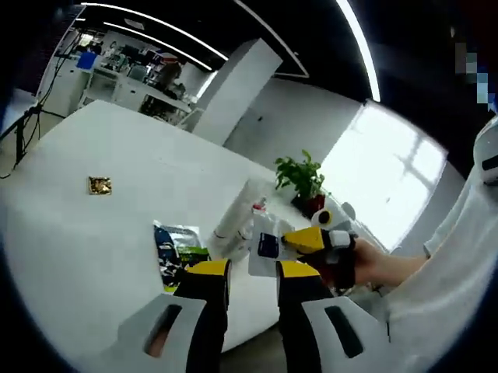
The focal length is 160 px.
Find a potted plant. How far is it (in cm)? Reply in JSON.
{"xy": [301, 174], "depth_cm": 101.5}
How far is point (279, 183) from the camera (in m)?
1.098
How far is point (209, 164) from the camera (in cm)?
80.7
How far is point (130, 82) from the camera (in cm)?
159.4
